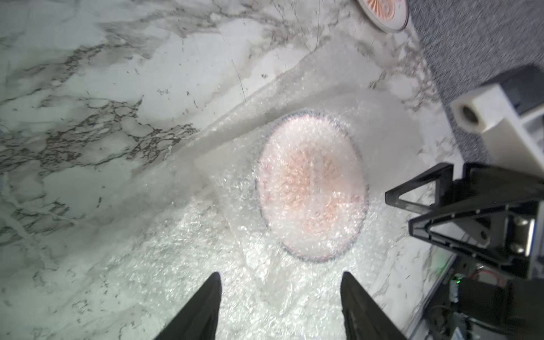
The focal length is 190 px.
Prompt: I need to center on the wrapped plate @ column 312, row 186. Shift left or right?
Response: right

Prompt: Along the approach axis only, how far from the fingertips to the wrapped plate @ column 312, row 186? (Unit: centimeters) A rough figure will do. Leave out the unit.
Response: 16

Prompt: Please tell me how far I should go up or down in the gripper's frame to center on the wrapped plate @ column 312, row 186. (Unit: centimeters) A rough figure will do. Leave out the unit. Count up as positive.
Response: -4

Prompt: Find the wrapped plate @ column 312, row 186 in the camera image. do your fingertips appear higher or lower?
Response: lower

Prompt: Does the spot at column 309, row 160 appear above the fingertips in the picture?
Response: yes

